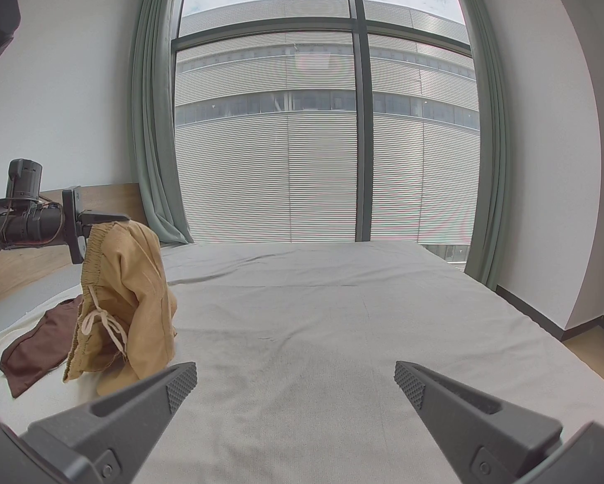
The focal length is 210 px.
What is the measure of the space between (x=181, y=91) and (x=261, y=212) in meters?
1.134

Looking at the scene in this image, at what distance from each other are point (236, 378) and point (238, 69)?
182.1 cm

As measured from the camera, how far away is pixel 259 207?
1.505 m

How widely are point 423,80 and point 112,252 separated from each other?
1.942 metres

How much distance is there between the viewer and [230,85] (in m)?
1.318

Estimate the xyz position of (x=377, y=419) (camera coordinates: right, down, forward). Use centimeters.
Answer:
(12.8, 29.1, 27.9)

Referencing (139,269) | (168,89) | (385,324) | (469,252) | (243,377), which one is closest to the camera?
(139,269)

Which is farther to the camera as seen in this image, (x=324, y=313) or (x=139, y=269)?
(x=324, y=313)

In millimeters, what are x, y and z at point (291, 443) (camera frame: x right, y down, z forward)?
(-14, 307, 249)

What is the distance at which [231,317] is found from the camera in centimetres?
59.3

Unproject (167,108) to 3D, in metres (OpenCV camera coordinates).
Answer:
(-0.921, -0.945, 1.208)

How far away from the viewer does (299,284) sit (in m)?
0.814

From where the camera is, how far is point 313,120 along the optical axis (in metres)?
1.401

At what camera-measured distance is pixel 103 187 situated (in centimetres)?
100.6

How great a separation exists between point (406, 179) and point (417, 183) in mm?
93

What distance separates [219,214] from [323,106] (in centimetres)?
107.6

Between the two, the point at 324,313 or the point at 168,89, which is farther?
the point at 168,89

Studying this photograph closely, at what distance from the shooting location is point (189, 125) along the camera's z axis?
135.7 cm

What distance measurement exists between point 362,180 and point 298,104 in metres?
0.694

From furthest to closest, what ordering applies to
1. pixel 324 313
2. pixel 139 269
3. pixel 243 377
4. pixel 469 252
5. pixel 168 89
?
pixel 469 252 → pixel 168 89 → pixel 324 313 → pixel 243 377 → pixel 139 269

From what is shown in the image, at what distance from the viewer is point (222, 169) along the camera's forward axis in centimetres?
143.8

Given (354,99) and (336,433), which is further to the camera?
(354,99)

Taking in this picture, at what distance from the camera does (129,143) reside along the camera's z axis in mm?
1248
